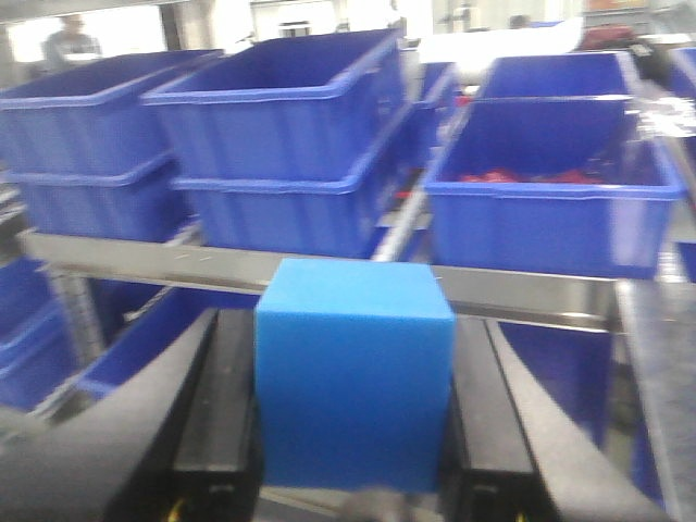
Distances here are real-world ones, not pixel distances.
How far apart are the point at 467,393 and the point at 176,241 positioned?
1.063m

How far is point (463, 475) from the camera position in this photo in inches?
3.07

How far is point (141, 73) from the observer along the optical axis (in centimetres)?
133.1

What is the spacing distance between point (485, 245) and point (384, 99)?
1.298 ft

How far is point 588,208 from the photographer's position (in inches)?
30.17

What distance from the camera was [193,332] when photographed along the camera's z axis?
0.105 metres

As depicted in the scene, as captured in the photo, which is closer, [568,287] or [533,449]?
[533,449]

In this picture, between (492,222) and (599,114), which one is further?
(599,114)

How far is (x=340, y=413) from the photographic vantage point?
98 millimetres

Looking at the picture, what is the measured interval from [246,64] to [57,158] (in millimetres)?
462

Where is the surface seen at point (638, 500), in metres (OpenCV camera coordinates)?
(0.037, 0.032, 0.066)

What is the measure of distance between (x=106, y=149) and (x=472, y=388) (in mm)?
1040

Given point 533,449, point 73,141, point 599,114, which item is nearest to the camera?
point 533,449

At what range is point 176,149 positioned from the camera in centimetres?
98.4

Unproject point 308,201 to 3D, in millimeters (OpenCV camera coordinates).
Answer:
(-47, -62, 929)

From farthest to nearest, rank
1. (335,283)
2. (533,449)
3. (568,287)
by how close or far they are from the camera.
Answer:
(568,287), (335,283), (533,449)

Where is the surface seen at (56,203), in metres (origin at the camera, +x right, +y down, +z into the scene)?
(-0.594, -0.071, 1.153)

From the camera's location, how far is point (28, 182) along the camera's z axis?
114.1 centimetres

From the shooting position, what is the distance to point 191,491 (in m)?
0.078

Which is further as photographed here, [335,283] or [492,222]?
[492,222]

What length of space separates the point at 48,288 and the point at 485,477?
1766 millimetres

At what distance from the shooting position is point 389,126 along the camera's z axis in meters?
1.111

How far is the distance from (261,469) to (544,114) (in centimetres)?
131.0
